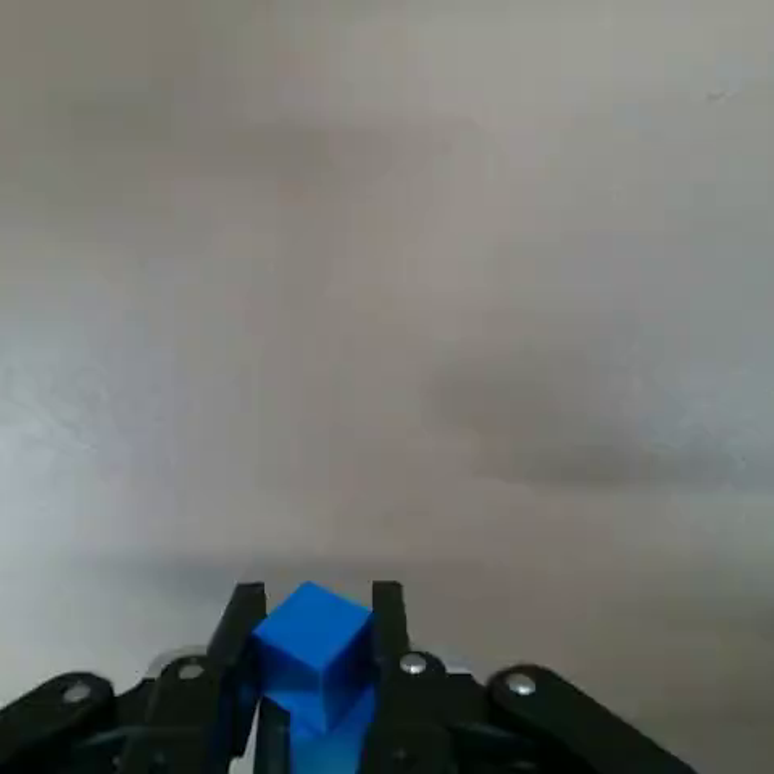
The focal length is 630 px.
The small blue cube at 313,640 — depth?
Roughly 12.6 centimetres from the viewpoint.
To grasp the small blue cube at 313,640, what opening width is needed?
Probably around 2.6 centimetres.
